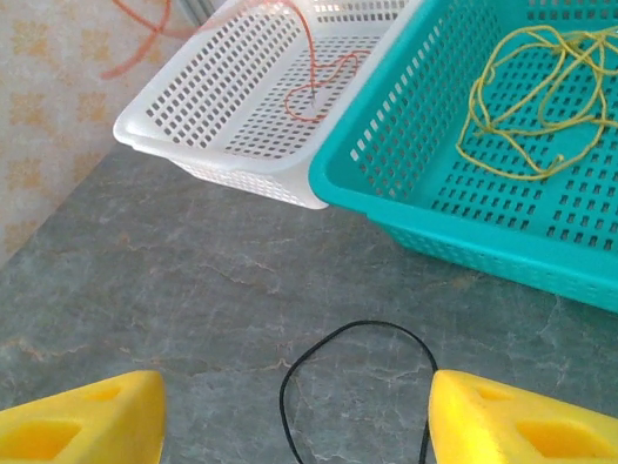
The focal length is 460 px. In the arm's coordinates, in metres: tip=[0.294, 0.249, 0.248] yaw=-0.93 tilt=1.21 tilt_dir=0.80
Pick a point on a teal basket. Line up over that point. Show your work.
Teal basket: at (579, 235)
Going straight down, the gripper lands: below the image
Offset right in the image: about 0.126 m
Offset up in the image: about 0.172 m
Image right, in the arm's axes = (cos(yaw), sin(yaw)) = (cos(-0.93), sin(-0.93)) = (0.598, -0.802)
Image up, in the arm's axes = (-sin(yaw), cos(yaw)) = (0.802, 0.598)
Move = offset right * image right + offset up * image up = 0.126 * (0.598, -0.802) + 0.172 * (0.802, 0.598) = (0.213, 0.002) m
Target = tip + move = (0.294, 0.249) + (0.213, 0.002) = (0.507, 0.251) m
Length of the move = sqrt(0.213^2 + 0.002^2) = 0.213 m
Lined up before the move (within 0.02 m)? 0.213 >= 0.02, so no
